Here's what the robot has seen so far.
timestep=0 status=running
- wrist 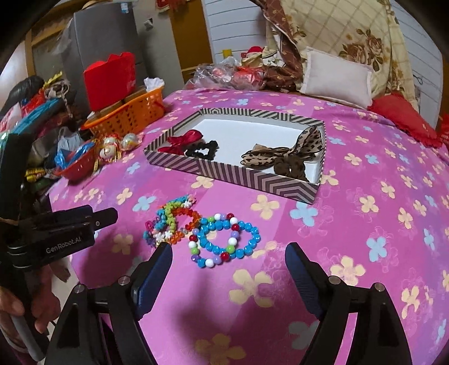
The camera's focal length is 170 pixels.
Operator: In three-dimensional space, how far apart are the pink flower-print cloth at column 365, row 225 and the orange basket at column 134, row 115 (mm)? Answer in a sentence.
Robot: The orange basket at column 134, row 115 lies at a distance from the pink flower-print cloth at column 365, row 225 of about 652mm.
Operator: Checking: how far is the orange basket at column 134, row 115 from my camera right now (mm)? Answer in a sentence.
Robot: The range from the camera to the orange basket at column 134, row 115 is 468mm.
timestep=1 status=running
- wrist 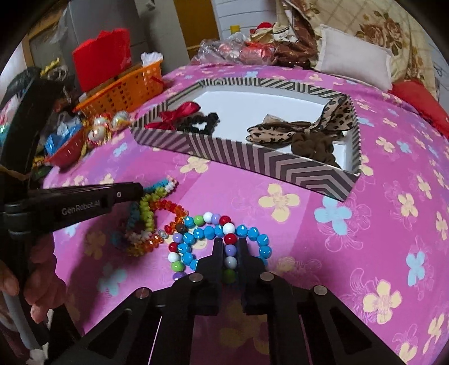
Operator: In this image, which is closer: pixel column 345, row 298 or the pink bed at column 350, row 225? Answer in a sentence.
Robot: For pixel column 345, row 298 versus the pink bed at column 350, row 225, closer to the camera is pixel column 345, row 298.
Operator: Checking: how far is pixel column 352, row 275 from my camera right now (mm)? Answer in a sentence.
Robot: The camera's distance to pixel column 352, row 275 comes out to 98mm.
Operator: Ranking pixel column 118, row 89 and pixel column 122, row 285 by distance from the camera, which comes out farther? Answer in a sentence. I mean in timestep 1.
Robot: Comparing how far pixel column 118, row 89 and pixel column 122, row 285 are from the camera, the farther is pixel column 118, row 89.
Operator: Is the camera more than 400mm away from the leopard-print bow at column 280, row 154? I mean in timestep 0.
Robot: No
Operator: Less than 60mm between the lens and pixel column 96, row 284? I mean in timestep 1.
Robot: No
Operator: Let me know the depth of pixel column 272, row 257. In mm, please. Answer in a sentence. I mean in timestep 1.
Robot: In camera coordinates, pixel column 272, row 257 has a depth of 123mm.
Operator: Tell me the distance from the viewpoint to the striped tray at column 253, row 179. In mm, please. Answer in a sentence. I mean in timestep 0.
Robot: The striped tray at column 253, row 179 is at a depth of 232mm.
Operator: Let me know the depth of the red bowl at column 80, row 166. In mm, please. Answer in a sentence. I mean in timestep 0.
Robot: Relative to the camera, the red bowl at column 80, row 166 sits at a depth of 335mm.
